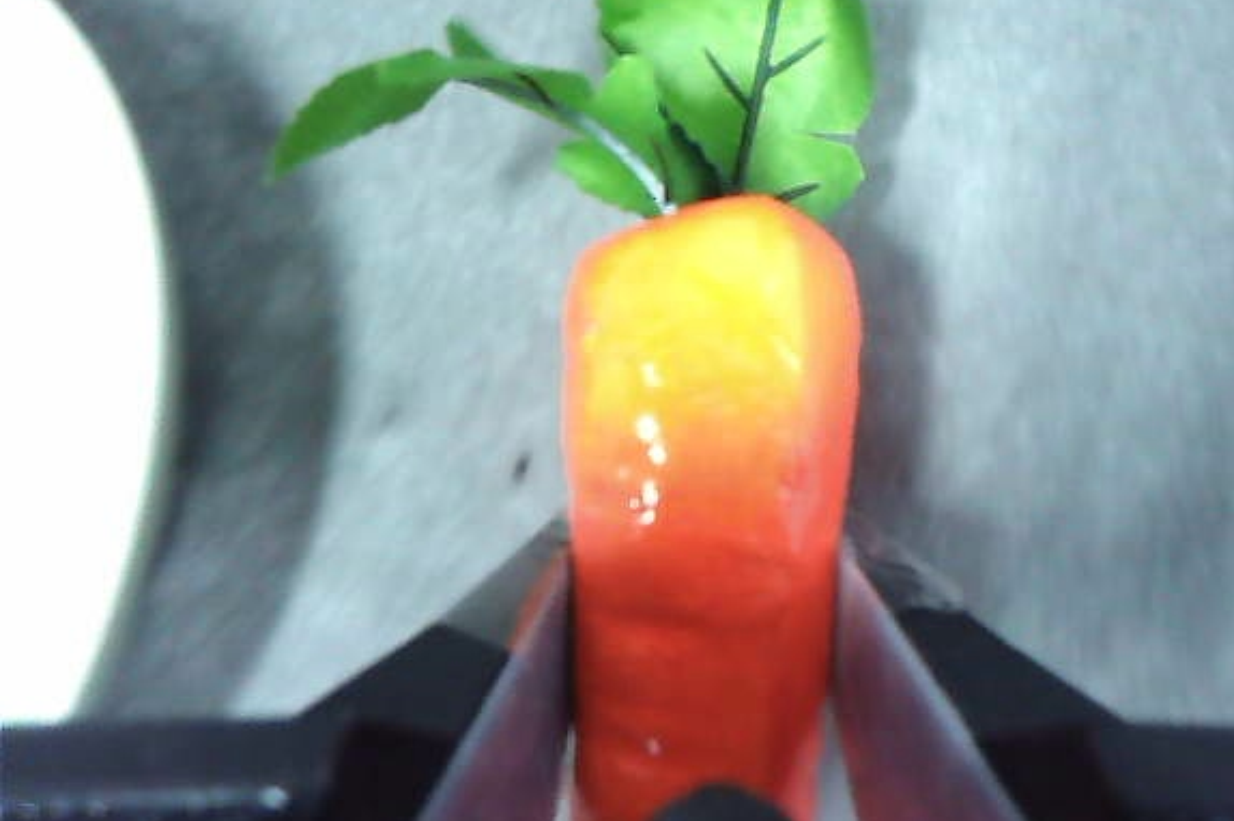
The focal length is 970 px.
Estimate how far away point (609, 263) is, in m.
0.113
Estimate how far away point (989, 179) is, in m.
0.151
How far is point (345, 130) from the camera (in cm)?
11.7
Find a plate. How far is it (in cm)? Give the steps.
Pixel: (82, 261)
Opposite edges: (85, 44), (85, 699)
Size in pixels = 699 - 44 = 655 px
True size: about 10.2 cm
Distance from the camera = focal length * true size / size in pixels = 970 * 10.2 / 655 = 15.1 cm
